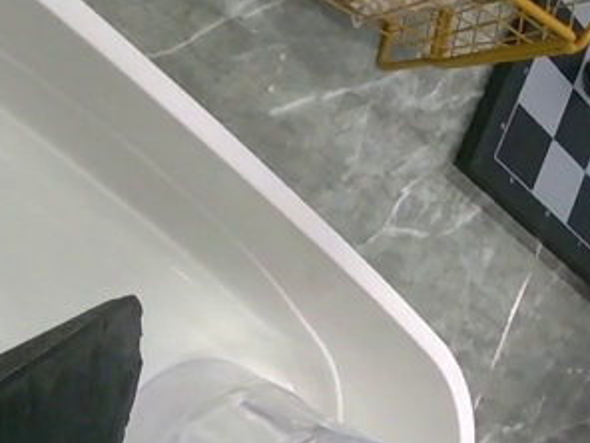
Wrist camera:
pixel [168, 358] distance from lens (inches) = 13
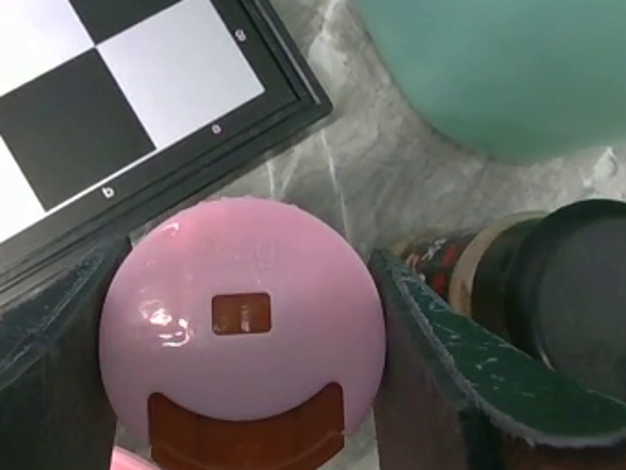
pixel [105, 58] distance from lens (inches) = 8
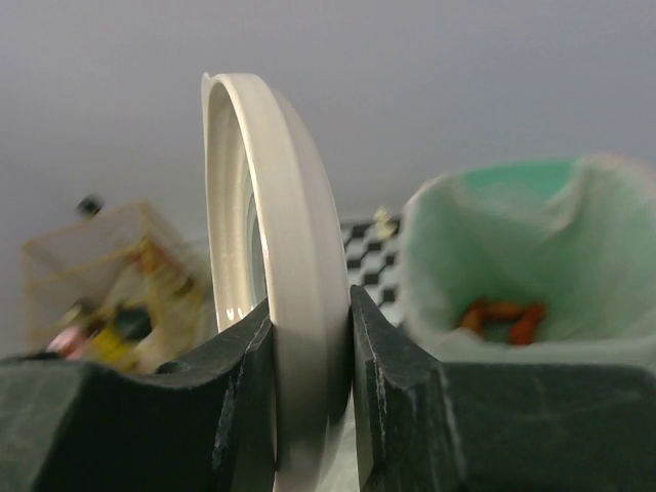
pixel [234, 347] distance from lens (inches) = 3
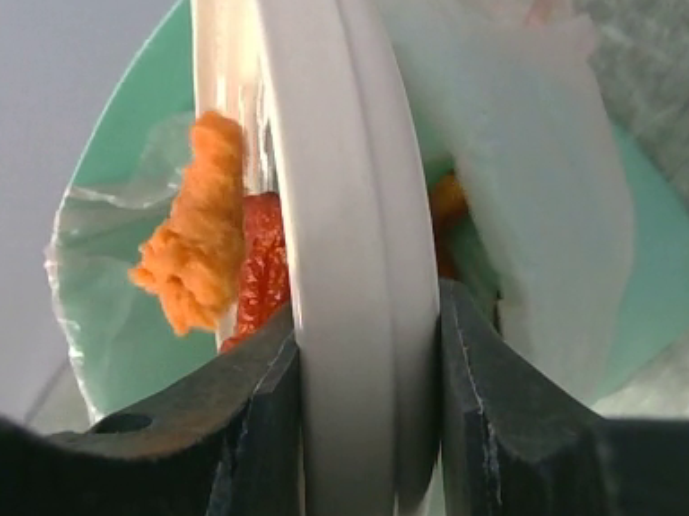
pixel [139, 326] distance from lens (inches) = 14
